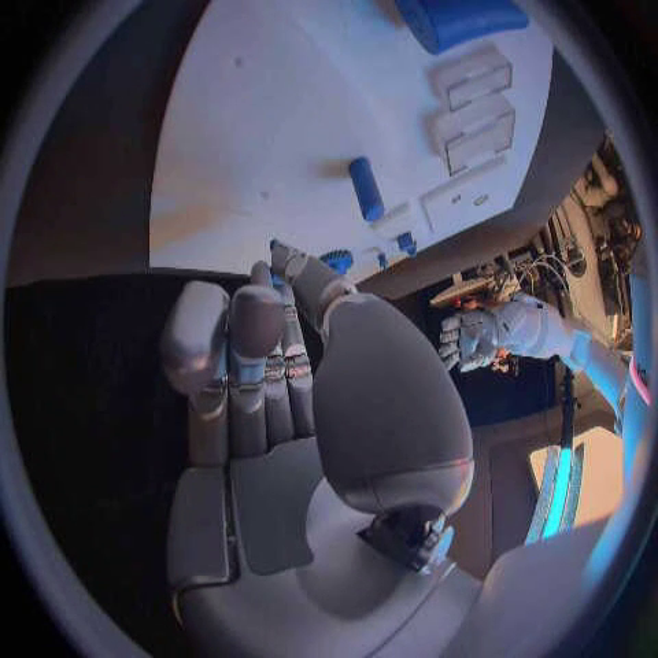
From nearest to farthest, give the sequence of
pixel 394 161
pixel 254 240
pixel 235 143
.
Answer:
pixel 235 143 < pixel 394 161 < pixel 254 240

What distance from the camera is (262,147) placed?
91 millimetres

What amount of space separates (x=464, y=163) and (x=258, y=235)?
19.8cm

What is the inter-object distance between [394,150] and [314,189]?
0.070 m

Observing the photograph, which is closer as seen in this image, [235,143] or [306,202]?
[235,143]

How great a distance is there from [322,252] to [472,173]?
0.201 meters

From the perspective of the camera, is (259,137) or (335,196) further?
(335,196)

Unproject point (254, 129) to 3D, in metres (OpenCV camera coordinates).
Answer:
(-0.041, -0.091, 0.079)

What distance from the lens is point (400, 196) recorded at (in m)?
0.171

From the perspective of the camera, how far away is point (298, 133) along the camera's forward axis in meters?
0.090

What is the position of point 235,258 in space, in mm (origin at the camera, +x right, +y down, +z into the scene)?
(-103, -65, 194)

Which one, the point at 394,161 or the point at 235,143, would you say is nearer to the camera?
the point at 235,143

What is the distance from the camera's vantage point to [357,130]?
0.096m

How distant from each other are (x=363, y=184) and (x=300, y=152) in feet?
0.151

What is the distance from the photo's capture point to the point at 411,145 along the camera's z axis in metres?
0.112

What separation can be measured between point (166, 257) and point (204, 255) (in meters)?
0.041

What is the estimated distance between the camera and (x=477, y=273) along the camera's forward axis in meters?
1.288

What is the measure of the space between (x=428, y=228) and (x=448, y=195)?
0.076m

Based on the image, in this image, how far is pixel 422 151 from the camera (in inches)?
4.60

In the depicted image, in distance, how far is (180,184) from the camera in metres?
0.087

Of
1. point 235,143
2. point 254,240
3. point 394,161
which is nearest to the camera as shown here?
point 235,143

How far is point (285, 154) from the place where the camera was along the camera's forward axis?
0.101 meters

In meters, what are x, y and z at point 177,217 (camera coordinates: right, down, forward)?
(-0.116, -0.070, 0.109)
